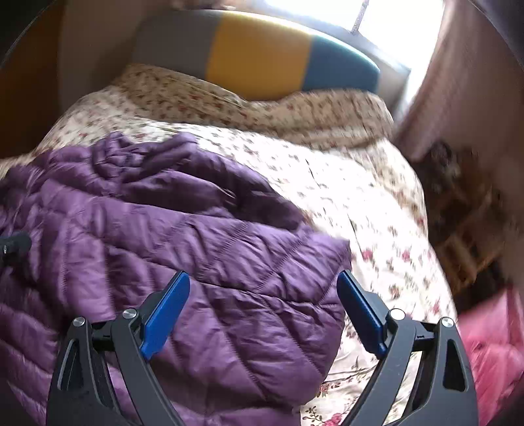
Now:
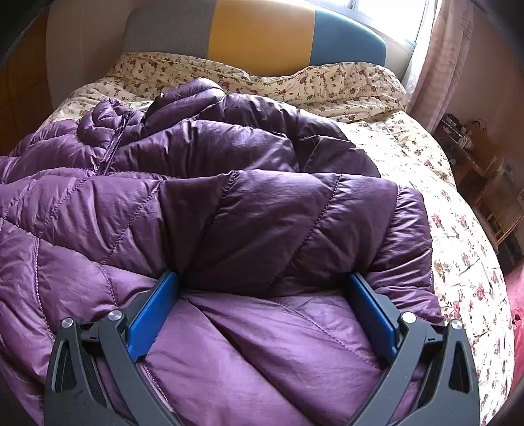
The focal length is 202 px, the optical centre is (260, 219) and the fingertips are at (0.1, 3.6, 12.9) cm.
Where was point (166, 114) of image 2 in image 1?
[155, 163]
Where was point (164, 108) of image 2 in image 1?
[153, 158]
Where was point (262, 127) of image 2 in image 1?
[217, 183]
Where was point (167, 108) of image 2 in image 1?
[155, 158]
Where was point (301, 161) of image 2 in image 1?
[240, 208]
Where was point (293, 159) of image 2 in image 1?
[233, 207]
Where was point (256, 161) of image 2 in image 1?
[208, 208]
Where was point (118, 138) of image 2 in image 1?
[121, 176]
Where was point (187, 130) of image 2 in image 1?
[166, 179]
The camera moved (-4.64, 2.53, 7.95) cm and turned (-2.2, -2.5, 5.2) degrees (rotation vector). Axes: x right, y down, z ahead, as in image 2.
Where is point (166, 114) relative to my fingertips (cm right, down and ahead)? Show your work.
In image 1: (155, 163)
Lens distortion: too large to triangulate
Depth by eye ≈ 14.3 cm
Right of the camera ≈ -8.1 cm
Down from the camera ≈ -9.0 cm
Offset = (right, down, depth) − fingertips = (-8.1, -9.0, 14.3) − (0.1, 3.6, 12.9) = (-8.2, -12.6, 1.4) cm
Between the fingers? no
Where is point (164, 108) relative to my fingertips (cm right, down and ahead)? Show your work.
In image 1: (153, 158)
Lens distortion: too large to triangulate
Depth by eye ≈ 14.4 cm
Right of the camera ≈ -8.5 cm
Down from the camera ≈ -9.8 cm
Offset = (right, down, depth) − fingertips = (-8.5, -9.8, 14.4) − (0.1, 3.6, 12.9) = (-8.6, -13.4, 1.5) cm
Between the fingers? no
